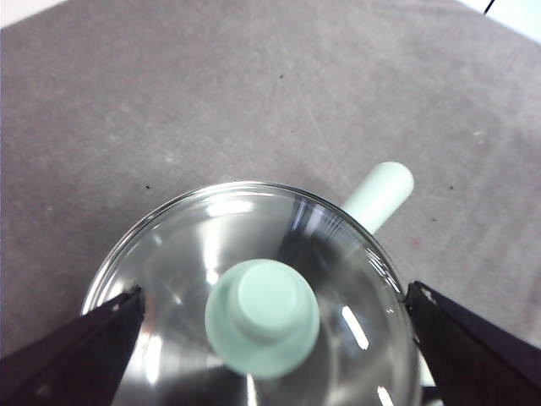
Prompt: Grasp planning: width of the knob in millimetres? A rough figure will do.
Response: 47

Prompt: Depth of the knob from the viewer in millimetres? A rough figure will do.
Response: 147

